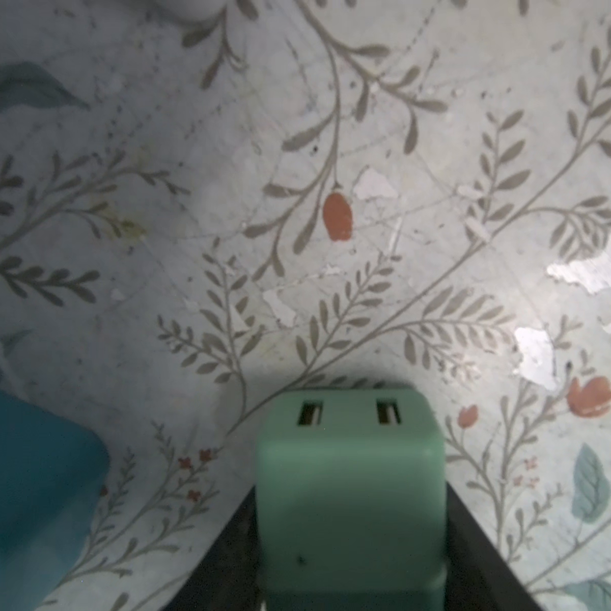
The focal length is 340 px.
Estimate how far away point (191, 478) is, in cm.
9.9
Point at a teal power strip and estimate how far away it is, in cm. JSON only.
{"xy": [350, 448], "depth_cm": 6.9}
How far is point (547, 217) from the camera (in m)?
0.083
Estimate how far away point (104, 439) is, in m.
0.096
